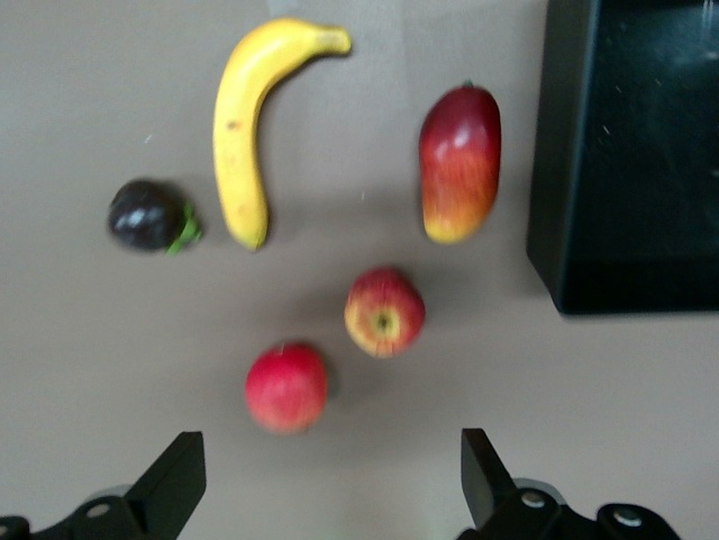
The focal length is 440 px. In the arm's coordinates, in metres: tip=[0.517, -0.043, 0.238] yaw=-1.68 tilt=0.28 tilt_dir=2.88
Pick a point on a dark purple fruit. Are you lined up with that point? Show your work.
Dark purple fruit: at (151, 218)
Where the gripper would land: (362, 244)
Gap right in the picture ≈ -0.166 m
Gap up in the picture ≈ 0.039 m
Picture right, in the arm's axes = (cos(yaw), sin(yaw)) = (cos(-1.68), sin(-1.68)) = (-0.109, -0.994)
Picture up, in the arm's axes = (-sin(yaw), cos(yaw)) = (0.994, -0.109)
Move = gap right × picture right + gap up × picture up = -0.166 × (-0.109, -0.994) + 0.039 × (0.994, -0.109) = (0.057, 0.161) m
New position = tip + move = (0.517, -0.043) + (0.057, 0.161) = (0.574, 0.118) m
Length of the move = √(0.057² + 0.161²) = 0.171 m
Lined up (within 0.02 m)? 0.171 ≥ 0.02, so no
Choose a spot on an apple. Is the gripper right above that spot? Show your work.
Apple: at (385, 306)
Where the gripper would land: (362, 244)
Gap right in the picture ≈ 0.020 m
Gap up in the picture ≈ -0.037 m
Picture right, in the arm's axes = (cos(yaw), sin(yaw)) = (cos(-1.68), sin(-1.68)) = (-0.109, -0.994)
Picture up, in the arm's axes = (-sin(yaw), cos(yaw)) = (0.994, -0.109)
Move = gap right × picture right + gap up × picture up = 0.020 × (-0.109, -0.994) + (-0.037) × (0.994, -0.109) = (-0.039, -0.016) m
New position = tip + move = (0.517, -0.043) + (-0.039, -0.016) = (0.478, -0.059) m
Length of the move = √((-0.039)² + (-0.016)²) = 0.042 m
Lined up (within 0.02 m)? 0.042 ≥ 0.02, so no
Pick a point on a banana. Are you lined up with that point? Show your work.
Banana: at (281, 44)
Where the gripper would land: (362, 244)
Gap right in the picture ≈ -0.055 m
Gap up in the picture ≈ 0.163 m
Picture right, in the arm's axes = (cos(yaw), sin(yaw)) = (cos(-1.68), sin(-1.68)) = (-0.109, -0.994)
Picture up, in the arm's axes = (-sin(yaw), cos(yaw)) = (0.994, -0.109)
Move = gap right × picture right + gap up × picture up = -0.055 × (-0.109, -0.994) + 0.163 × (0.994, -0.109) = (0.168, 0.037) m
New position = tip + move = (0.517, -0.043) + (0.168, 0.037) = (0.685, -0.006) m
Length of the move = √(0.168² + 0.037²) = 0.172 m
Lined up (within 0.02 m)? 0.172 ≥ 0.02, so no
